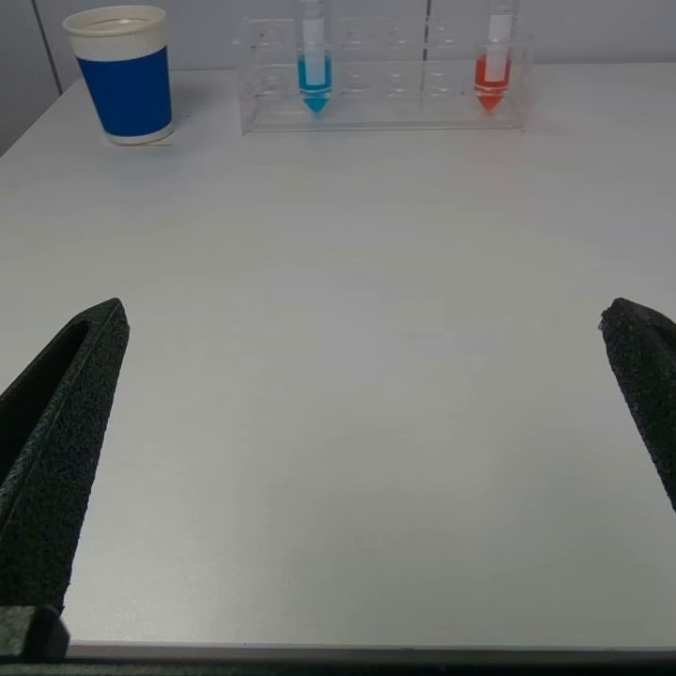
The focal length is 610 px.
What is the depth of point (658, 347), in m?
0.10
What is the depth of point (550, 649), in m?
0.20
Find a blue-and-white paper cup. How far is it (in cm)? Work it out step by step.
Pixel: (117, 34)
Edges: (84, 78), (168, 72)
Span in pixels = √((168 - 84)² + (78 - 72)²) = 84 px
Actual span ≈ 6.5 cm
Distance from the camera = focal length × actual span / span in pixels = 610 × 6.5 / 84 = 47.2 cm
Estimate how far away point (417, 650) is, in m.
0.20
